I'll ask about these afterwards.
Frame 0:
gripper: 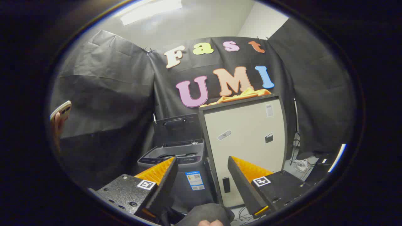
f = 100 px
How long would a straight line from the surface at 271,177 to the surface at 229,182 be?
445 millimetres
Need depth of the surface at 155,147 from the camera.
763 millimetres
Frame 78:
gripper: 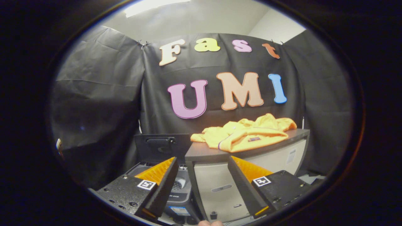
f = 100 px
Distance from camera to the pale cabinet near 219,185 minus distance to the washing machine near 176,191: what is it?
-117 millimetres
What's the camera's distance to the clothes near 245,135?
255 millimetres
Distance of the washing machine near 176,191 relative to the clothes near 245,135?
395 millimetres
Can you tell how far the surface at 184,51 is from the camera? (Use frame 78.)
660 millimetres
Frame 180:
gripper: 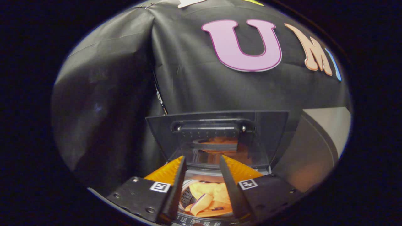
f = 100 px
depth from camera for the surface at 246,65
322 millimetres
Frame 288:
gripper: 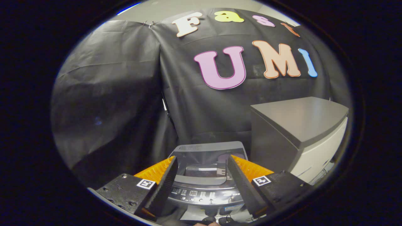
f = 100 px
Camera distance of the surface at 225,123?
327 millimetres
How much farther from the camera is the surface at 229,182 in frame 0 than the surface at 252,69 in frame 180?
67 millimetres
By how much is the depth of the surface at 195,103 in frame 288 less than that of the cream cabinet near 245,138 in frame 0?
50 millimetres
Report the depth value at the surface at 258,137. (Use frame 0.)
371 millimetres
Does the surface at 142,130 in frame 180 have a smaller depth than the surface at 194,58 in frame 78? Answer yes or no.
yes
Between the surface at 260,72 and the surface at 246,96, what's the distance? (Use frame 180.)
133 millimetres
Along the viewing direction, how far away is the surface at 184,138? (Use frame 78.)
499 millimetres
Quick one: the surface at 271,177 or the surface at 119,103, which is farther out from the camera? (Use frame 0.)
the surface at 119,103
